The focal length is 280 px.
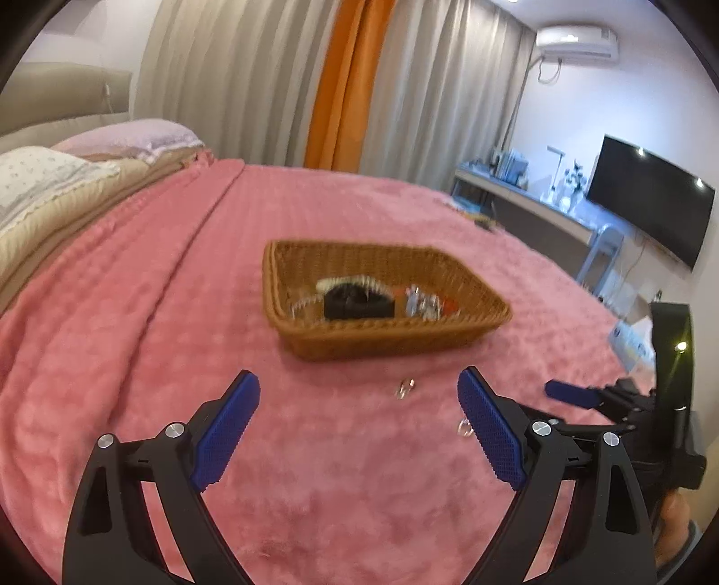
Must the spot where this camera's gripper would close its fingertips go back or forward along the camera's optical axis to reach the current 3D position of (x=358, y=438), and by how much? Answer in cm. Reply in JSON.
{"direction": "forward", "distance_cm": 7.2}

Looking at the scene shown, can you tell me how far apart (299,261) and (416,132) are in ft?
6.618

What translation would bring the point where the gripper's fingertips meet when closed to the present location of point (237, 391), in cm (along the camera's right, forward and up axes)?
(-4.4, -4.0, 0.1)

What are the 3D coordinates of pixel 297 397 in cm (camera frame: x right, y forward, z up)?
(-5.4, 22.4, -8.6)

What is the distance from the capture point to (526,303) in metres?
0.475

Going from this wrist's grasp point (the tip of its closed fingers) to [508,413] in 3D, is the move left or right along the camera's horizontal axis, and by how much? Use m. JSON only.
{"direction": "right", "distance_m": 0.049}

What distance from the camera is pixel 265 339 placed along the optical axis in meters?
0.274

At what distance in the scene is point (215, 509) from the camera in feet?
0.405

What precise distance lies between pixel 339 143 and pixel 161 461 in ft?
6.837

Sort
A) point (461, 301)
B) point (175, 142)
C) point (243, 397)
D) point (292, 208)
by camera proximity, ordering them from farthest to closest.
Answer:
point (175, 142) > point (292, 208) > point (461, 301) > point (243, 397)

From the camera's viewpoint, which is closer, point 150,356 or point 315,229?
point 150,356

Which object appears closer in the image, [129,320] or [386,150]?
[129,320]

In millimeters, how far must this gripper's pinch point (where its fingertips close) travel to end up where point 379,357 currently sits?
161

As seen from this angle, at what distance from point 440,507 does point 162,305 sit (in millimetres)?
350

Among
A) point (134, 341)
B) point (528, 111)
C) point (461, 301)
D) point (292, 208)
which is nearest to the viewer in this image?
point (134, 341)

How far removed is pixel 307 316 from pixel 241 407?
0.737ft

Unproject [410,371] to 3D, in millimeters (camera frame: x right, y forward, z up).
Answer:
(53, 279, -77)

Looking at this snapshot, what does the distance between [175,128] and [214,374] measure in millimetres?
1115

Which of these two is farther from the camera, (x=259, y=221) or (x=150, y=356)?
(x=259, y=221)

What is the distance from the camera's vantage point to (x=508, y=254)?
73.6 centimetres

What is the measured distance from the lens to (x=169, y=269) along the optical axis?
12.43 inches

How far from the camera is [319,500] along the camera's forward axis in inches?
5.97

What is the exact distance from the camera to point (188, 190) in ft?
2.113

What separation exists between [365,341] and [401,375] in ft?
0.186

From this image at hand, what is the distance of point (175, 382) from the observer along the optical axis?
19.8 centimetres

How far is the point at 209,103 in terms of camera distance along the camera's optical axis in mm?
1340

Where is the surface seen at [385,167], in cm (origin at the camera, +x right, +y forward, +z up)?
(20.3, 198.9, 102.2)
